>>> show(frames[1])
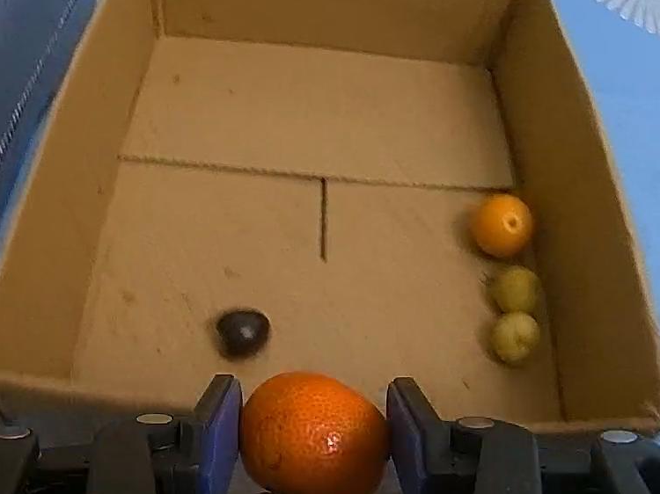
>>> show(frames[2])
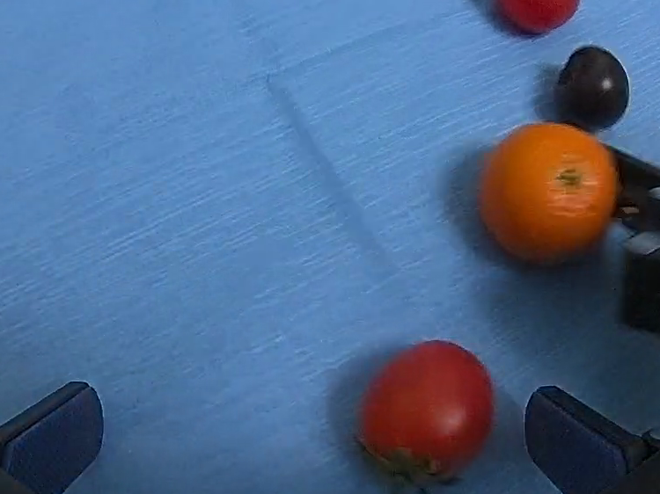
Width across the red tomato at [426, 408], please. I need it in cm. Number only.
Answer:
3.3
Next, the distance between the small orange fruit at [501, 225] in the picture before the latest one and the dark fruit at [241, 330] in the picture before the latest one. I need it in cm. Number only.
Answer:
16.1
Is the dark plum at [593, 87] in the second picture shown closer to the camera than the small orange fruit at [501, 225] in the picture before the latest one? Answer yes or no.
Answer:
Yes
